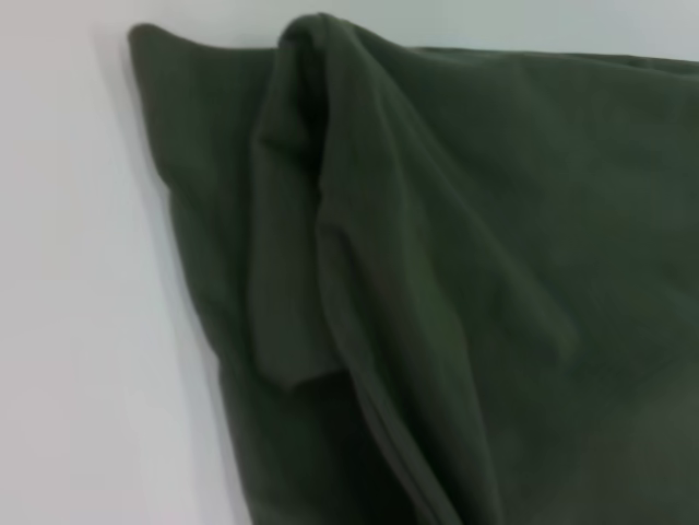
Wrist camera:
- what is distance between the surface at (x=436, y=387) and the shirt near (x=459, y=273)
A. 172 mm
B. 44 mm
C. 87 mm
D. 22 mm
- B
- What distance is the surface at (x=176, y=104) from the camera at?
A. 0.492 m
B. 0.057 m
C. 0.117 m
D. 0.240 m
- D
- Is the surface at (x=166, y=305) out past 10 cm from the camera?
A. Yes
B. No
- A
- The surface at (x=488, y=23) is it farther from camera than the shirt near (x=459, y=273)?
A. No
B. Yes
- B
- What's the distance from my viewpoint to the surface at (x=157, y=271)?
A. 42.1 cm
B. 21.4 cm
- B
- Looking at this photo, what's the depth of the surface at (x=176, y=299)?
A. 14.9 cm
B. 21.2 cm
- B
